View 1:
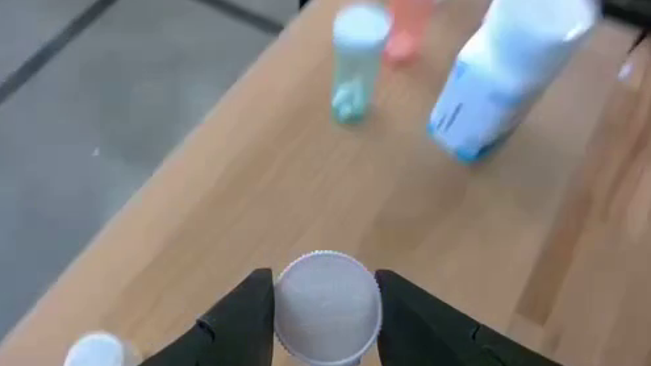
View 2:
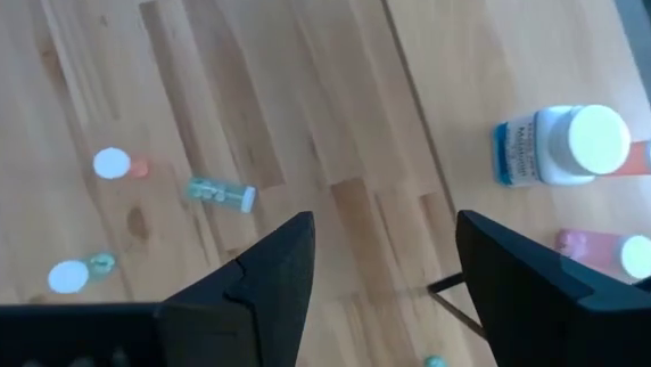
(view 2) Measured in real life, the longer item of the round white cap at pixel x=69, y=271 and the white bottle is the white bottle.
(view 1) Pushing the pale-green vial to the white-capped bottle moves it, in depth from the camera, closer
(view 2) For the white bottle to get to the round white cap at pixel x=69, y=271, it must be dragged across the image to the left.
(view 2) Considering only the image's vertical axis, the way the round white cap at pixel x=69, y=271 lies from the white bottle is down.
